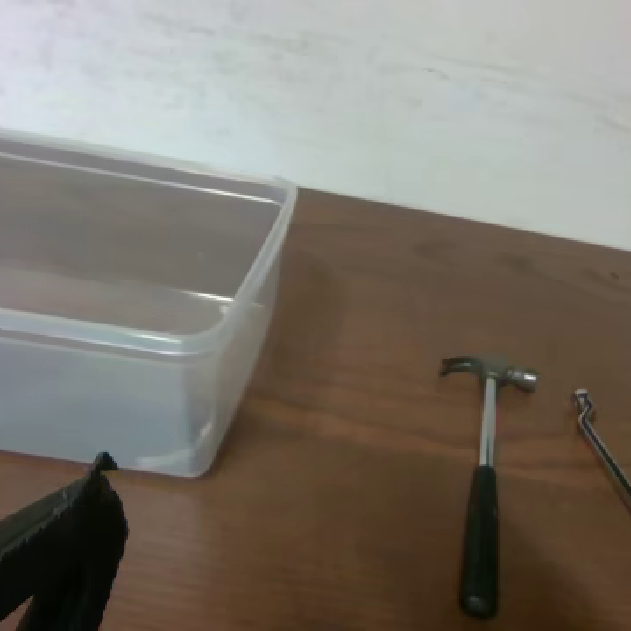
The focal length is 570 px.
Relative to the gripper in the camera image, which side does the hammer at (496, 374) occupy, right or left?
Right.
If this photo were turned upside down, which would then appear lower in it: the dark handle at (482, 528) or the hammer at (496, 374)?
The hammer.
